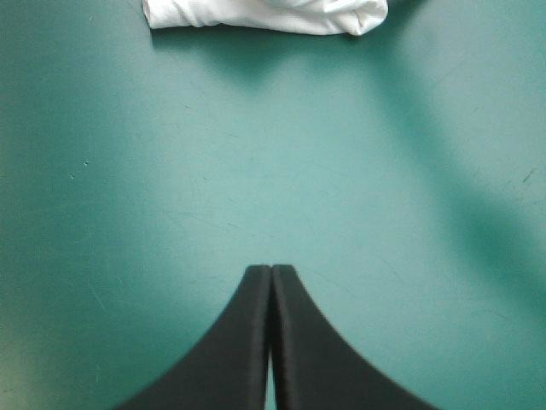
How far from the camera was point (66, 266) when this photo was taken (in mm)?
299

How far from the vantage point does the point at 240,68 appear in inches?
14.52

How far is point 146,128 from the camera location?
339 millimetres

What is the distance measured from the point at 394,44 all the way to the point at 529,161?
16.2 centimetres

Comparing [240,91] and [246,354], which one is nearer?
[246,354]

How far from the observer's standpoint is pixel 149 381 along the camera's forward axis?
284 mm

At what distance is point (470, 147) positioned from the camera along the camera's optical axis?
1.248ft

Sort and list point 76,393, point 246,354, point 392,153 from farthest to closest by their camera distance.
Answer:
1. point 392,153
2. point 76,393
3. point 246,354

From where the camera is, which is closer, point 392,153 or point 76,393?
point 76,393

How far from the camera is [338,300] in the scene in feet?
1.046

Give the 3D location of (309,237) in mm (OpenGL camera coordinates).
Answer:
(31, -42, -331)

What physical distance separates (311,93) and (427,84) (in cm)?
11.3

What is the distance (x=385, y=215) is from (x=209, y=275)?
0.150 m

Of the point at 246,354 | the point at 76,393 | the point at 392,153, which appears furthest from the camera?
the point at 392,153

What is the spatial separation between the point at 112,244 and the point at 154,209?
0.039 metres

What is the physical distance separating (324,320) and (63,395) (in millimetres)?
259

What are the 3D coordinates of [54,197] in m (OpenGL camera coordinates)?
(-0.158, -0.010, -0.312)

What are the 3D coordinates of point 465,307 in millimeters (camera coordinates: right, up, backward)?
(153, -97, -334)

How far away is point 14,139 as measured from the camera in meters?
0.320

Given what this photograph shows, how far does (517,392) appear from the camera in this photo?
0.320m

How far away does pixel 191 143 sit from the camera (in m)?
0.340

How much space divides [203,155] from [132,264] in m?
0.099
